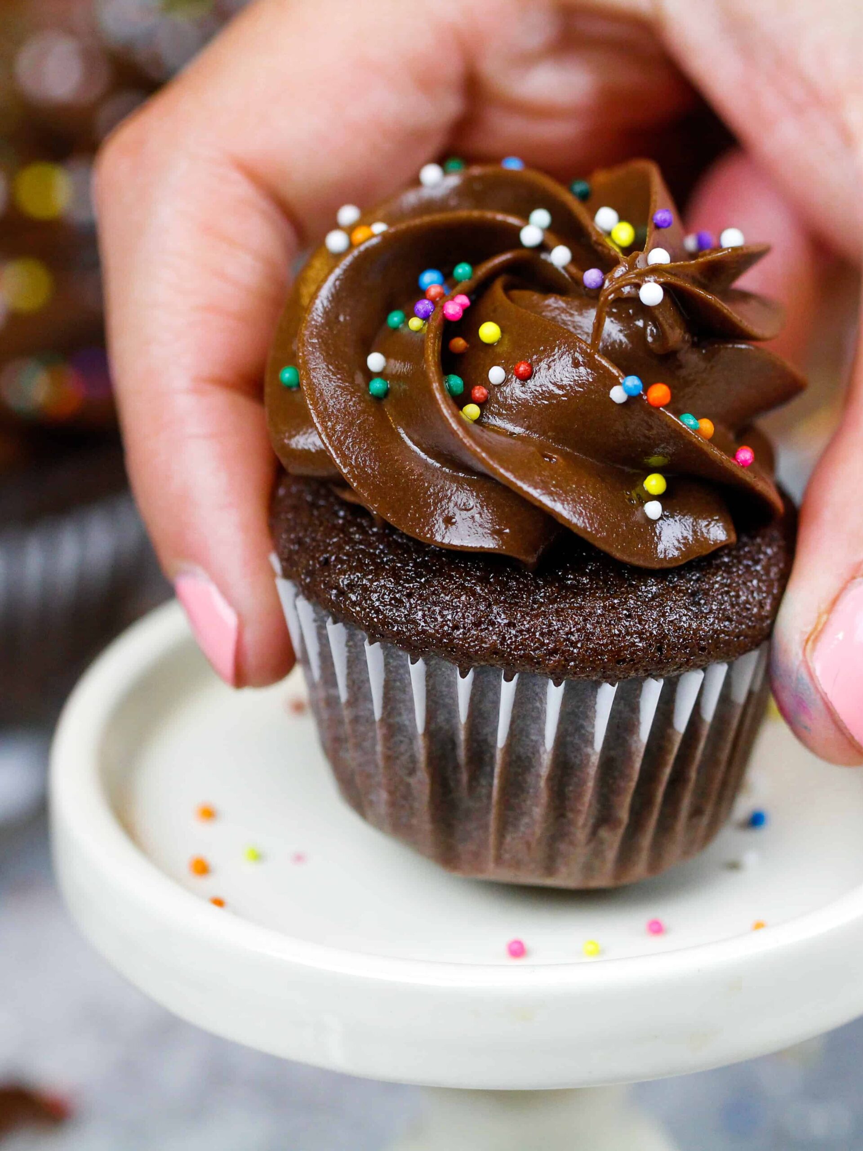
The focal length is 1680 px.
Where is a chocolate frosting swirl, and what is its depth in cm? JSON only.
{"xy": [565, 390], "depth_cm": 14.6}
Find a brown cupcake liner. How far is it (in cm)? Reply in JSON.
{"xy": [529, 755], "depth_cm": 15.2}
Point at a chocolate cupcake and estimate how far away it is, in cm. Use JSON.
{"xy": [532, 518], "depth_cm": 14.3}
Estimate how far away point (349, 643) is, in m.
0.153
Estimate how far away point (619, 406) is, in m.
0.145
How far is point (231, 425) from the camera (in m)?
0.165
